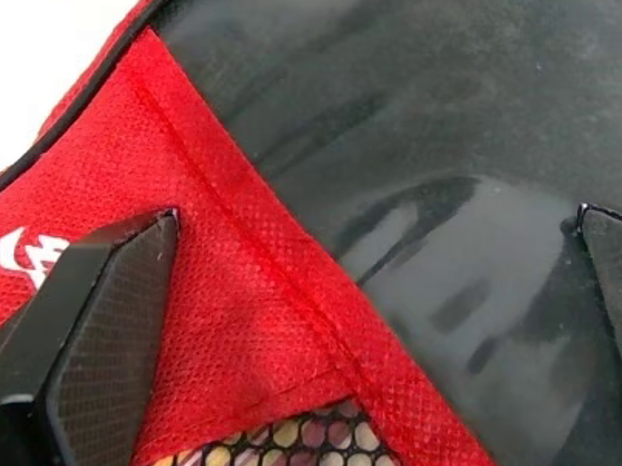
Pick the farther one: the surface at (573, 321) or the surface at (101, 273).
surface at (573, 321)
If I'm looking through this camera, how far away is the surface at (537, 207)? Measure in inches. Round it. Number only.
4
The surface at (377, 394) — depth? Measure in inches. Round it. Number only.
4
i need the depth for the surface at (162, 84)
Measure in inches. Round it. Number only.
4
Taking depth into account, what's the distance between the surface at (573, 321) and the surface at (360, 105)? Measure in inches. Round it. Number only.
2
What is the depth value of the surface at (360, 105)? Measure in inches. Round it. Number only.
5
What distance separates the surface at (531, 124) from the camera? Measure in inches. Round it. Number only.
4
